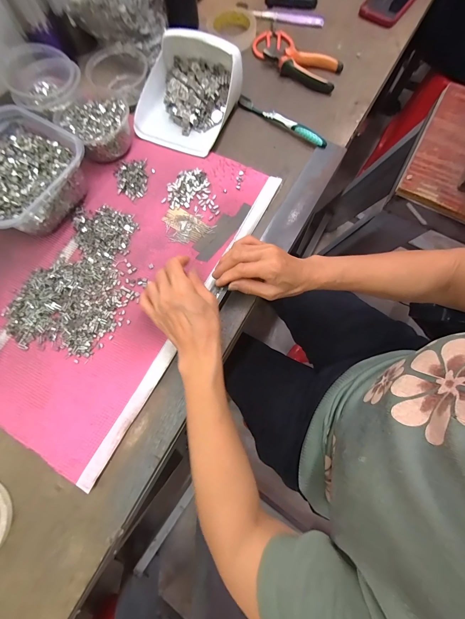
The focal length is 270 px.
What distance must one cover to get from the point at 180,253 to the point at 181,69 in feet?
1.125

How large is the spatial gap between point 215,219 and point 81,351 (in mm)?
281

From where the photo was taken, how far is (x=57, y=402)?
0.366 m

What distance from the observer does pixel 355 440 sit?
302 mm

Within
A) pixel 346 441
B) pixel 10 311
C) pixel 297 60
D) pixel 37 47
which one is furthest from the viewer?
pixel 297 60

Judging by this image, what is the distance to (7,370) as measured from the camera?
379 millimetres

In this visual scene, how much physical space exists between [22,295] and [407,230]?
28.14 inches

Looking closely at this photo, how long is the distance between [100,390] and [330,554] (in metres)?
0.313

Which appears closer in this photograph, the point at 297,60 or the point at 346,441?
the point at 346,441

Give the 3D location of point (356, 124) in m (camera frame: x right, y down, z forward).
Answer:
(0.228, -0.341, 0.497)

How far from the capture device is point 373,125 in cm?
139.1

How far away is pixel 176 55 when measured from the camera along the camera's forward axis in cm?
49.1

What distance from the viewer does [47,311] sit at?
1.294 feet

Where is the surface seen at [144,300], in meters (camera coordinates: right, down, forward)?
(-0.113, -0.011, 0.346)

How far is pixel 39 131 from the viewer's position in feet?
1.359

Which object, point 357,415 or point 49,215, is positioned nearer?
point 357,415

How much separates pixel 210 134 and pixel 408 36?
459 mm

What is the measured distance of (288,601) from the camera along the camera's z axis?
203 mm

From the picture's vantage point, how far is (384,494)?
0.734 ft

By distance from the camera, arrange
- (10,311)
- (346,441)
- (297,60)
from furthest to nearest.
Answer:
(297,60)
(10,311)
(346,441)

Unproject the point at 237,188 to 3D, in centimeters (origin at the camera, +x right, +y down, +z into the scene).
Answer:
(0.9, -20.2, 45.0)

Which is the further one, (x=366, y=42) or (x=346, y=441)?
(x=366, y=42)

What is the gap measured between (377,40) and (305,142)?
1.045 feet
